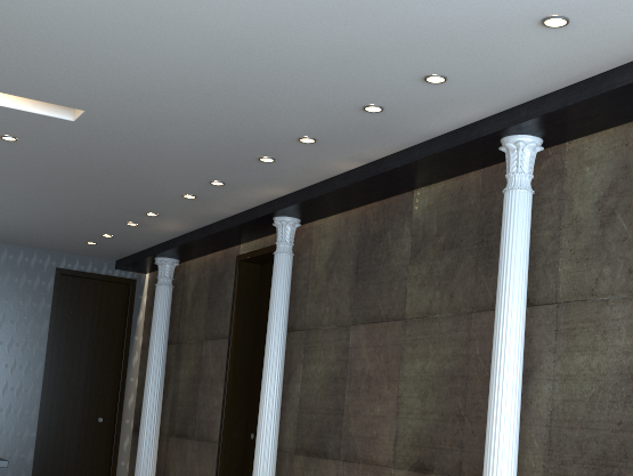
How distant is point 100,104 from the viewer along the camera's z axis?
6.02 meters

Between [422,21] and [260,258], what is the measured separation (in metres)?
5.16

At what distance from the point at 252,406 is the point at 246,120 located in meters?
4.05

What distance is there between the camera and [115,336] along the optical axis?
39.2 ft

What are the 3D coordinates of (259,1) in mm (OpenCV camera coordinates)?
(-249, -1012, 4434)

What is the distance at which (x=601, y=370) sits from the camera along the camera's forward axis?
5.21 metres

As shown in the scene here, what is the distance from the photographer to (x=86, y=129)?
21.5 ft

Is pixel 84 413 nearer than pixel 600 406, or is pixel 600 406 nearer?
pixel 600 406

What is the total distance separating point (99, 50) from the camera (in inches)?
203

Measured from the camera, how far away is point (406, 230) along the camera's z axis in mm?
7102

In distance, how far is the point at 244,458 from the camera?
9422 mm

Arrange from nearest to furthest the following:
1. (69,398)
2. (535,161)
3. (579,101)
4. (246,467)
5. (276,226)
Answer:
1. (579,101)
2. (535,161)
3. (276,226)
4. (246,467)
5. (69,398)

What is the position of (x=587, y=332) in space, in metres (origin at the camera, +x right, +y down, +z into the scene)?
(1.41, 0.50, 5.35)

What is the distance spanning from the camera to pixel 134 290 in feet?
39.5

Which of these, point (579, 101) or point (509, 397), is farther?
point (509, 397)

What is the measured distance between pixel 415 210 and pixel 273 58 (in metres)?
2.26

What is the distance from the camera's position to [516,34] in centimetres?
460

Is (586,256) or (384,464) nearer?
(586,256)

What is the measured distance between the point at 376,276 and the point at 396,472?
1438 millimetres

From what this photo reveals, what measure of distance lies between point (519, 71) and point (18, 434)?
8124 millimetres

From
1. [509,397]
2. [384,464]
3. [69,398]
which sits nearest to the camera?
[509,397]

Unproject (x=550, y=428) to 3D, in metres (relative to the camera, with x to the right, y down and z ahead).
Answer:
(1.25, 1.02, 5.47)

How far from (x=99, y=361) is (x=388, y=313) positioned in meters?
5.69
